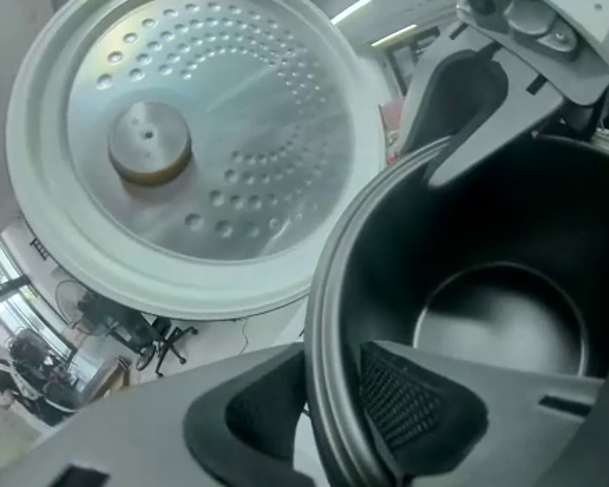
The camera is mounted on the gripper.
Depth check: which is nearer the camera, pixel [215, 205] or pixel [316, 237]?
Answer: Pixel [215, 205]
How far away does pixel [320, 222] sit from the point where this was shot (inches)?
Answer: Around 6.3 inches
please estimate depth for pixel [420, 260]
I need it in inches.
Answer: Around 5.3 inches
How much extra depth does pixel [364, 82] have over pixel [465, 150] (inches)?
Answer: Around 3.1 inches
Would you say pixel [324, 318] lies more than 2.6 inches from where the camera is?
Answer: Yes
